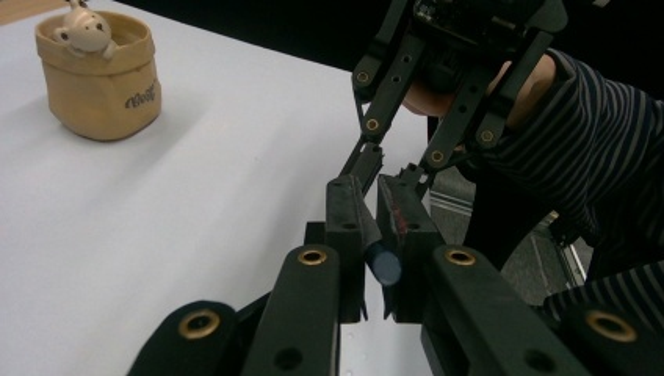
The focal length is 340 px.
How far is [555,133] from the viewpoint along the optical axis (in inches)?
9.68

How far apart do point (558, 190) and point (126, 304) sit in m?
0.32

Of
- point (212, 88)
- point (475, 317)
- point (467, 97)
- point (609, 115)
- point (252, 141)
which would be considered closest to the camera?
point (475, 317)

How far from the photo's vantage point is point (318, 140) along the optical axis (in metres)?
0.35

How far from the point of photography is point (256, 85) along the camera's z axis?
0.40 metres

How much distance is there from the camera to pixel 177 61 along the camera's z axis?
40.2 cm

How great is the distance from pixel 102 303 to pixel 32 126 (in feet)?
0.61

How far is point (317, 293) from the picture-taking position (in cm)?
6.1

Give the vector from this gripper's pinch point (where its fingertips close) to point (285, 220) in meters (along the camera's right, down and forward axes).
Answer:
(-0.046, 0.019, 0.156)

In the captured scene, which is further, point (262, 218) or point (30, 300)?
point (262, 218)

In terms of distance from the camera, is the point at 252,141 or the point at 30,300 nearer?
the point at 30,300

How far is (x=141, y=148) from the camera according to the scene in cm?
28.9

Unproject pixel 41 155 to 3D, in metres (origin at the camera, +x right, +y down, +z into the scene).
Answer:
(-0.223, -0.024, 0.259)

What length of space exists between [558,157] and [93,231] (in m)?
0.34

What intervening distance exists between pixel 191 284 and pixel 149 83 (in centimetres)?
17.6

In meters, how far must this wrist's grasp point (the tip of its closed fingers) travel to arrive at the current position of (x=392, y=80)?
0.07

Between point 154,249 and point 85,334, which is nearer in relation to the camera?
point 85,334

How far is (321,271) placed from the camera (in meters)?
0.07

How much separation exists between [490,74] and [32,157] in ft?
1.04

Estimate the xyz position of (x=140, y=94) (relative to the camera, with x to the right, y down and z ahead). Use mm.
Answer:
(-157, -76, 278)

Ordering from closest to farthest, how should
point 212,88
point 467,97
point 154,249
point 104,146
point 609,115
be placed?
point 467,97 → point 154,249 → point 609,115 → point 104,146 → point 212,88

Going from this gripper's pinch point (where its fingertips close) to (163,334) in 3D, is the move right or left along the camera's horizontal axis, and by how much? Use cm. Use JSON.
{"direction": "left", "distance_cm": 3.7}

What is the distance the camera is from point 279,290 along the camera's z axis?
0.06 m

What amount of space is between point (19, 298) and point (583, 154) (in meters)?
0.38

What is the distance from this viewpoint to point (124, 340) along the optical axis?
0.599 ft

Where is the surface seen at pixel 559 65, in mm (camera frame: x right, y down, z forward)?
(158, -84, 231)

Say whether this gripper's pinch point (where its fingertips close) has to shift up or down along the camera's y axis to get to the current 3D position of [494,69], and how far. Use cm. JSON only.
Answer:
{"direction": "up", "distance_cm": 5.9}
